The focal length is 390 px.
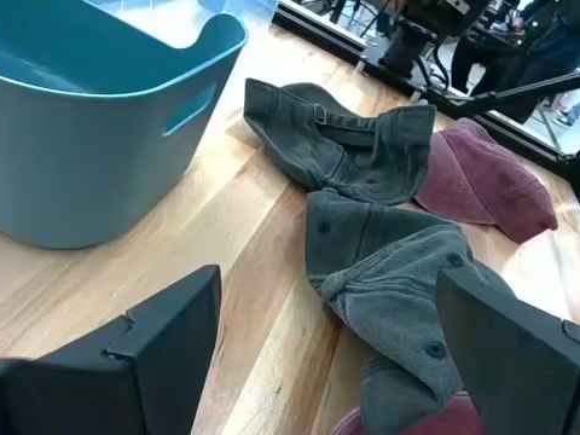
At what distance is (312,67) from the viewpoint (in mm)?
605

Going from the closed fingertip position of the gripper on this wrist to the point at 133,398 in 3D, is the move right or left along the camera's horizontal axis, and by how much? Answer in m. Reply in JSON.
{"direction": "left", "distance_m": 0.039}

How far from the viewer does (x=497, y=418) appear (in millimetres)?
78

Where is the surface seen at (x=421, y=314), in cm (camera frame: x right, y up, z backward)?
(6.4, -4.7, -18.6)

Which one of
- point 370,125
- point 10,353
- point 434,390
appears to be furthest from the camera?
point 370,125

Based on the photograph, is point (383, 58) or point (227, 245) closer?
point (227, 245)

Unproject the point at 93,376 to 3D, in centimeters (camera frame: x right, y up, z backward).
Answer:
(-2.6, -2.1, -5.2)

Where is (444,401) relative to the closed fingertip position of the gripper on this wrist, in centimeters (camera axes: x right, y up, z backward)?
(5.0, -5.7, -5.0)

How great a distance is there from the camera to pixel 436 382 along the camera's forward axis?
158 millimetres

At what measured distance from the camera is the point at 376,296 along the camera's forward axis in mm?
202

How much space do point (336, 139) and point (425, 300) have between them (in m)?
0.291

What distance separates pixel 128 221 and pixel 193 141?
74mm

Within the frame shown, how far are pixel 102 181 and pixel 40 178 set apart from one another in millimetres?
26

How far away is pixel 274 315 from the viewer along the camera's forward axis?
0.260 meters

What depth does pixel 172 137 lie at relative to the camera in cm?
23.5

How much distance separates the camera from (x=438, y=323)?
18.1 centimetres

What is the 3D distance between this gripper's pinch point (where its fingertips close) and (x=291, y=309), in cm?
16.5

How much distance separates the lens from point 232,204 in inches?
12.65

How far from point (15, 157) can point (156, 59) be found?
0.565 feet

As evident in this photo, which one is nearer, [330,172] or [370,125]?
[330,172]

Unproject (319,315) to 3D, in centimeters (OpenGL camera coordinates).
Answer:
(2.1, -6.9, -27.2)

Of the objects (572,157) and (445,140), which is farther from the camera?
(572,157)

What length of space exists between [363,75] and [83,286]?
0.569 m

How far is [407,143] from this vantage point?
347mm

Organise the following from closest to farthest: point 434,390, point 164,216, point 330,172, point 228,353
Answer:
point 434,390
point 228,353
point 164,216
point 330,172

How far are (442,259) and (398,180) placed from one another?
0.163 m

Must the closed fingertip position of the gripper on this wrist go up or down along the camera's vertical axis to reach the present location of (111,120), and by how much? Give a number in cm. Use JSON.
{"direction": "up", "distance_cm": 6.1}
